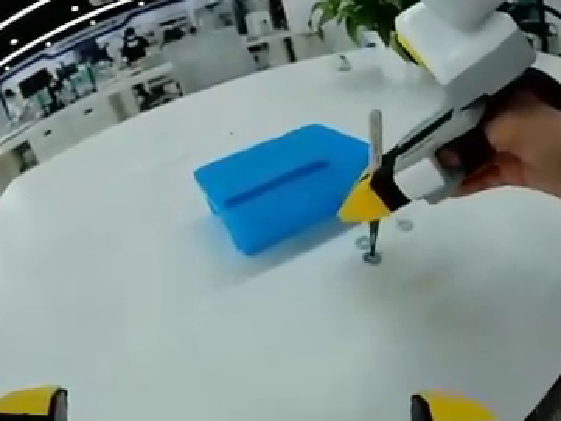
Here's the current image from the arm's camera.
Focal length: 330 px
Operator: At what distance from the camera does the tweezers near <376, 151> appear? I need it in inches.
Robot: 8.8 inches
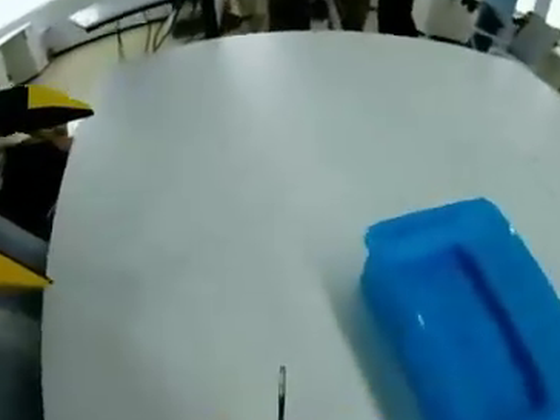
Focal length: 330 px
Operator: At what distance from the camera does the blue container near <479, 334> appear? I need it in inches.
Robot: 7.6 inches
